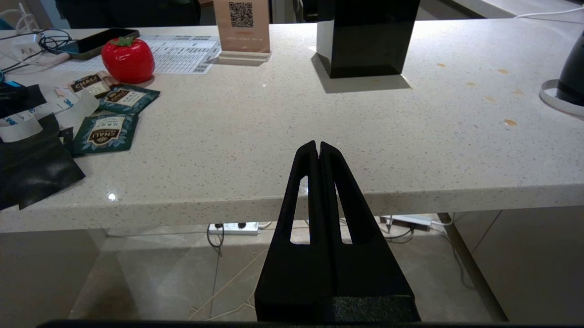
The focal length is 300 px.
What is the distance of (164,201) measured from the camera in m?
0.320

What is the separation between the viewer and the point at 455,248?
4.103 ft

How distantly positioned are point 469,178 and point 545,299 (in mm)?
789

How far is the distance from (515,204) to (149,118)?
0.506 m

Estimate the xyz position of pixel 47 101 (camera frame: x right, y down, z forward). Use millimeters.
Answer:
(-410, -109, 487)

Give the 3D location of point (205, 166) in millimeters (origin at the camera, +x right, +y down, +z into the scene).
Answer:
(-106, 0, 358)

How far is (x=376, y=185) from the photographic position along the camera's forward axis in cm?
33.3

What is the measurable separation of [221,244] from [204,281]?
17.3 cm

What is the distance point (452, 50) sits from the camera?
635 mm

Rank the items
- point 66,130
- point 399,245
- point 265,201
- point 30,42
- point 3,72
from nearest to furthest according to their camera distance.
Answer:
1. point 265,201
2. point 66,130
3. point 3,72
4. point 30,42
5. point 399,245

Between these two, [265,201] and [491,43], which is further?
[491,43]

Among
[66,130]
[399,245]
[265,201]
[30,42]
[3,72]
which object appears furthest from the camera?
[399,245]

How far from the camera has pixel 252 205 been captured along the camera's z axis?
0.324 m

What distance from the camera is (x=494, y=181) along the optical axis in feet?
1.105

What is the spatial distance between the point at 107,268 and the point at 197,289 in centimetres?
41.2

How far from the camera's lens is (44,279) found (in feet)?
3.307

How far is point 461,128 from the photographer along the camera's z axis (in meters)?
0.415

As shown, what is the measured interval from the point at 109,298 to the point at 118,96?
1.032m

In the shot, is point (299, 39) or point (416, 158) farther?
point (299, 39)

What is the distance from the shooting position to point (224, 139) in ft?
1.310

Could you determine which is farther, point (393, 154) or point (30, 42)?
point (30, 42)

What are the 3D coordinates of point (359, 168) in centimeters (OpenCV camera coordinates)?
(7.9, 0.2, 35.3)

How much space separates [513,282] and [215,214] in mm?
1054
